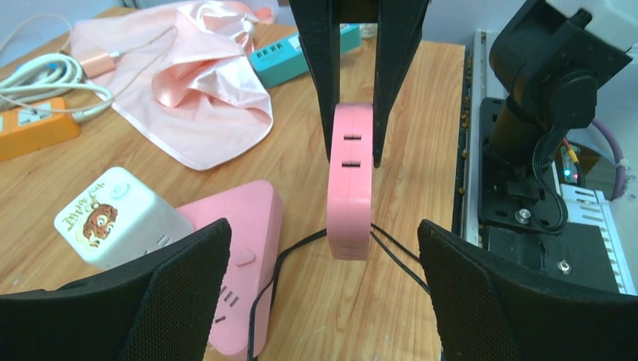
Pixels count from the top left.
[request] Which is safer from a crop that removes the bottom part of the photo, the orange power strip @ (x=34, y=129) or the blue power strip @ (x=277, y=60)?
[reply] The blue power strip
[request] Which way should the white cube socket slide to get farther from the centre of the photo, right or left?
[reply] Left
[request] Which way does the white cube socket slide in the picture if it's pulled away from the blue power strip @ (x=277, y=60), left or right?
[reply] Left
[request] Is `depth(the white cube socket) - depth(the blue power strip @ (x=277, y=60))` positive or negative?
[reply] Negative
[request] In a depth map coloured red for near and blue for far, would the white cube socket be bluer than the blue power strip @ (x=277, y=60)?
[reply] No
